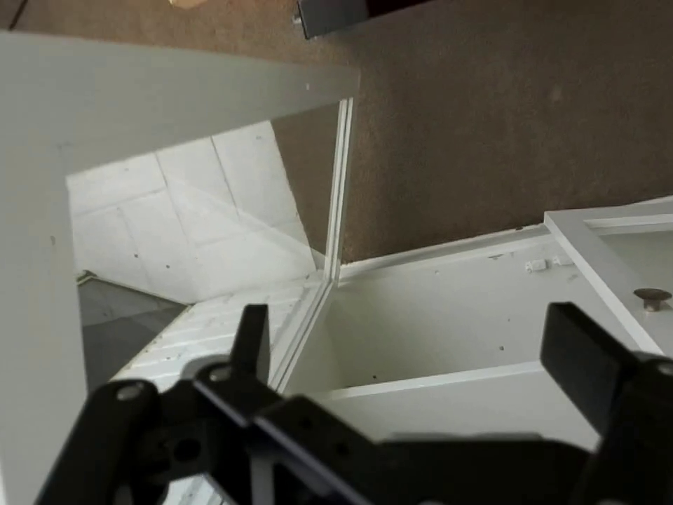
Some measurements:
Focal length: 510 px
Depth comparison between point x=519, y=358 and point x=257, y=66: which is farther?
point x=519, y=358
Point x=54, y=62 further away than point x=264, y=336? Reply YES or NO.
YES
Give the 3D distance separating point x=264, y=336 and point x=519, y=358.
approx. 119.0 centimeters
Can you tell how far point x=15, y=121 is from the camera?
approx. 17.5 centimeters
So how far away from us is point x=555, y=285 in this picture?
approx. 115.3 centimeters
What's the depth to point x=458, y=319?
approx. 122.9 centimeters
